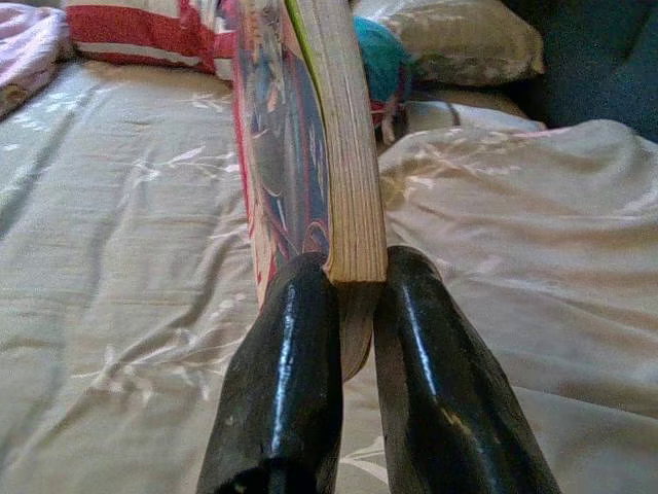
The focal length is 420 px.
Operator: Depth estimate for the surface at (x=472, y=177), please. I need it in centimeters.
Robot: Approximately 47.6 centimeters.
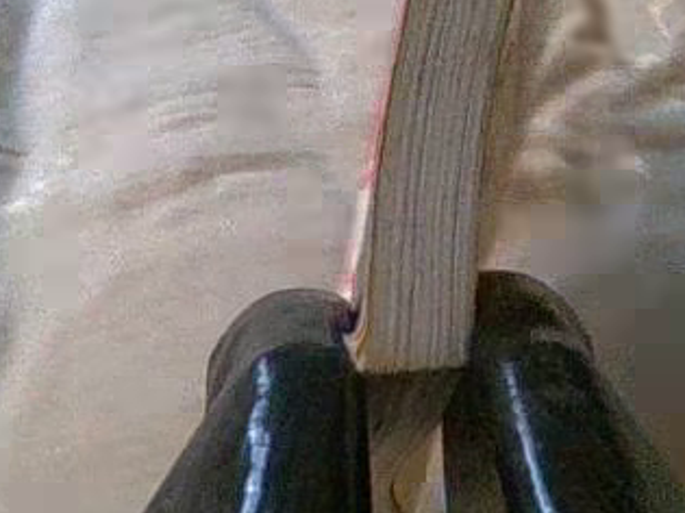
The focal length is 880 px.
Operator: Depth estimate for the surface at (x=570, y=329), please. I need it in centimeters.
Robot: Approximately 7.5 centimeters.
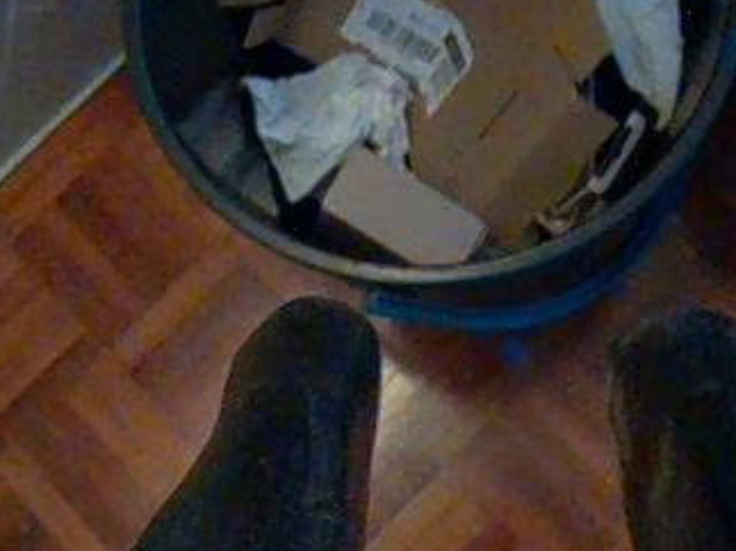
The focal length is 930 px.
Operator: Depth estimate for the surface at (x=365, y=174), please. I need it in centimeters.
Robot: Approximately 45.1 centimeters.
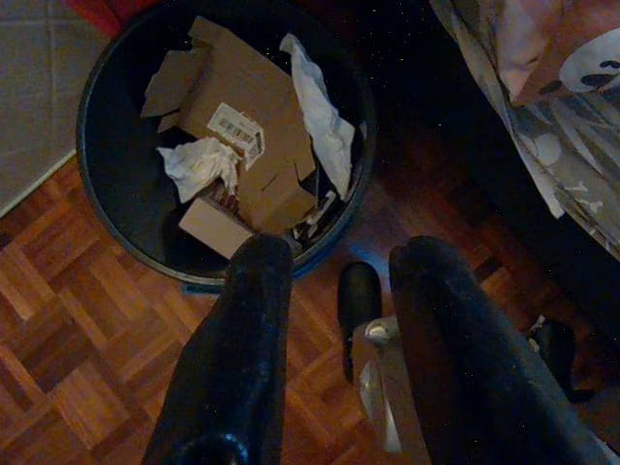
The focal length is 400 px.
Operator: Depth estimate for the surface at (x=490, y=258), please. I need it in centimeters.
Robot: Approximately 60.0 centimeters.
